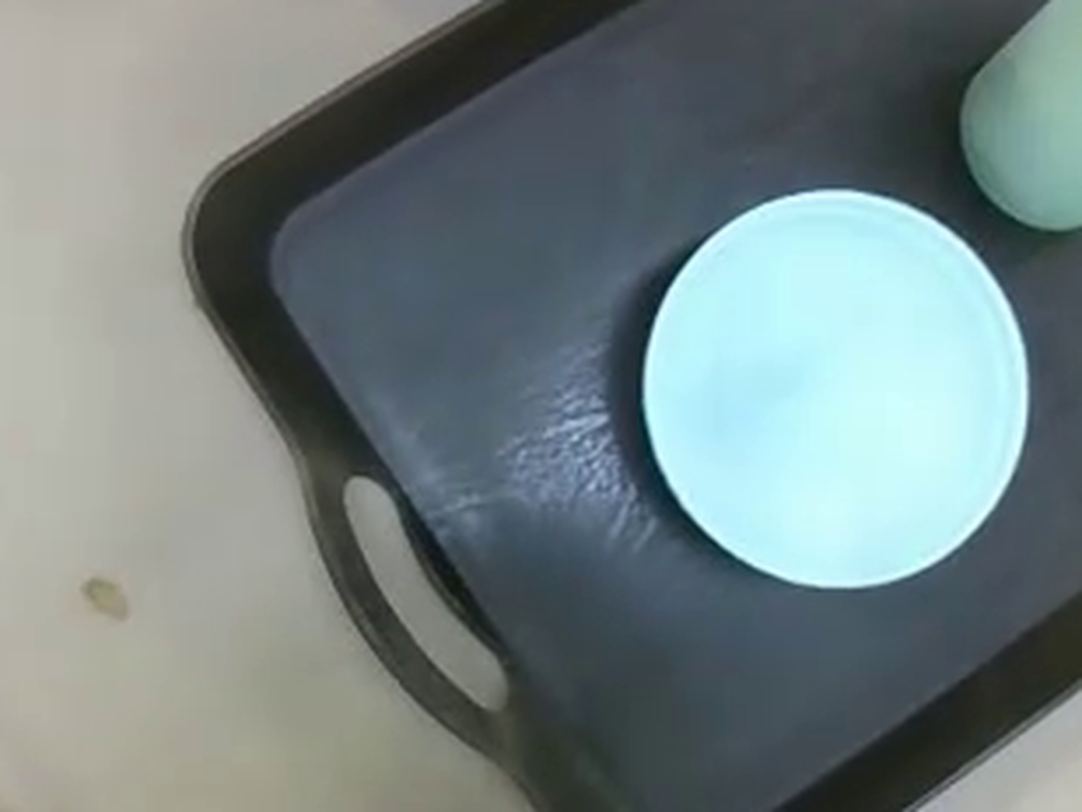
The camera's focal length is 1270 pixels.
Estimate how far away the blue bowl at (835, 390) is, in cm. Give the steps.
Physical span ~ 11.3 cm
Edges: (835, 190), (835, 586)
Apparent span = 586 - 190 = 396 px
Depth = focal length * physical span / apparent span = 1270 * 11.3 / 396 = 36.2 cm
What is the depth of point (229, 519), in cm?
39.4
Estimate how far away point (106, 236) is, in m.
0.39
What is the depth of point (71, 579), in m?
0.39
